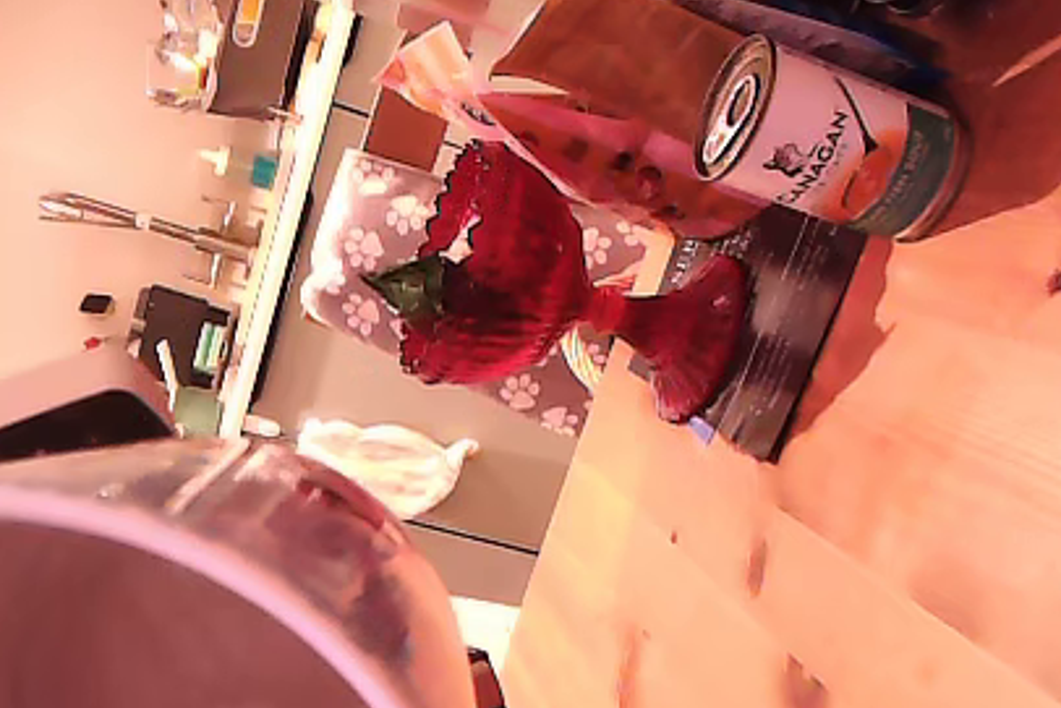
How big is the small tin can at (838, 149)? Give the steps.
Physical size: about 10.0 cm
Edge pixels: (708, 98), (956, 195)
Size in the image = sqrt((956 - 708)^2 + (195 - 98)^2) = 266 px
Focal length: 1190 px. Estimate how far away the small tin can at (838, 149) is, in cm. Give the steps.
Distance from the camera = focal length * physical size / size in the image = 1190 * 10.0 / 266 = 44.7 cm
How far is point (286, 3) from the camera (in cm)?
182.4
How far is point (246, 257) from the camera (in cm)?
220.9
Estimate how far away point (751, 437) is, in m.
0.551
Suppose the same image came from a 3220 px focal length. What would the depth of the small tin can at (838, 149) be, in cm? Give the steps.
Distance from the camera = focal length * physical size / size in the image = 3220 * 10.0 / 266 = 121.1 cm
